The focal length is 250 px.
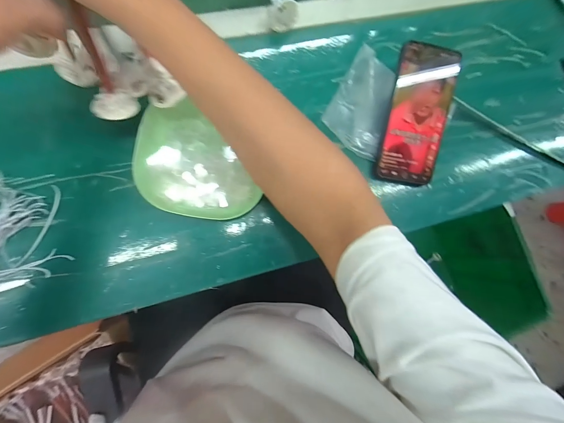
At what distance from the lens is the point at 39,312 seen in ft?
0.905

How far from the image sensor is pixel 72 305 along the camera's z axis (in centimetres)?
27.6

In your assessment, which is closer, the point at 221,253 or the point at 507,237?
the point at 221,253

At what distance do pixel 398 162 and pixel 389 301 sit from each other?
0.206 meters

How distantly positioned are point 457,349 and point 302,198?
0.145 m

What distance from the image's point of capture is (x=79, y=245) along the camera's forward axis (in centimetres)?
28.2

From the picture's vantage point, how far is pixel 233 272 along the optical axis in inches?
11.66

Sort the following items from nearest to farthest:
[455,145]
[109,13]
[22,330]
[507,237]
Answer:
1. [109,13]
2. [22,330]
3. [455,145]
4. [507,237]

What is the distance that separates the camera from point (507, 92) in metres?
0.372

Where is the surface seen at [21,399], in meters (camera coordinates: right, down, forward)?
(-0.851, 0.614, 0.814)

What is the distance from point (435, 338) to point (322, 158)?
0.478 feet

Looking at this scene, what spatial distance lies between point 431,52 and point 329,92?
4.92 inches

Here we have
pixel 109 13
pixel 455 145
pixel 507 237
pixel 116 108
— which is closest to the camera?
pixel 109 13

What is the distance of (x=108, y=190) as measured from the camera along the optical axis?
0.939ft

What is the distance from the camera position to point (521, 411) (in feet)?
0.430

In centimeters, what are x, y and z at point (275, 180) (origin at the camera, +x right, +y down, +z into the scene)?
(-0.6, -2.8, 21.8)

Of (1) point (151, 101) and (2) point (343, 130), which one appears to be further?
(2) point (343, 130)

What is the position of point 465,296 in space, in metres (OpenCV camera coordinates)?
(0.793, 0.367, 1.078)

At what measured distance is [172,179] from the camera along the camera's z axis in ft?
0.936

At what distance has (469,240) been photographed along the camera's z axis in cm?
97.2

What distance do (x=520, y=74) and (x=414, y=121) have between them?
0.223m

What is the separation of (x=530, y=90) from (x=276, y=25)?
1.280 feet

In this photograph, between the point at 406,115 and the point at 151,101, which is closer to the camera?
the point at 151,101
